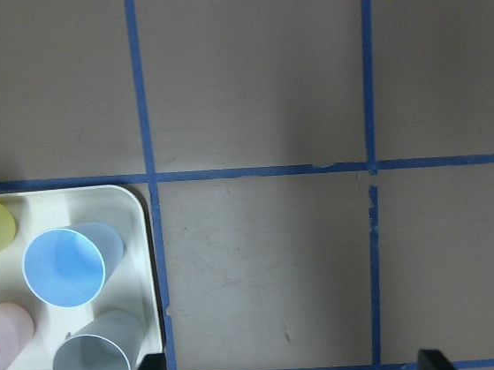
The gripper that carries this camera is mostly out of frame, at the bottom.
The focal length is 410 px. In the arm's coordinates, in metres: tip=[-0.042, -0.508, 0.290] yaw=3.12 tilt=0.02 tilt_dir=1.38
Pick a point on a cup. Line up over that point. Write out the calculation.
Cup: pixel (70, 260)
Spot straight below the gripper: (272, 228)
Gap right in the picture ≈ -0.218 m
Gap up in the picture ≈ -0.027 m
Picture right, in the arm's axes = (cos(yaw), sin(yaw)) = (cos(3.12), sin(3.12)) = (-1.000, 0.022)
Picture up, in the arm's axes = (-sin(yaw), cos(yaw)) = (-0.022, -1.000)
Move = gap right * picture right + gap up * picture up = -0.218 * (-1.000, 0.022) + (-0.027) * (-0.022, -1.000) = (0.219, 0.022) m
New position = tip + move = (-0.042, -0.508) + (0.219, 0.022) = (0.177, -0.486) m
Distance to move = sqrt(0.219^2 + 0.022^2) = 0.220 m
Lined up before moving (within 0.02 m)? 0.220 >= 0.02, so no
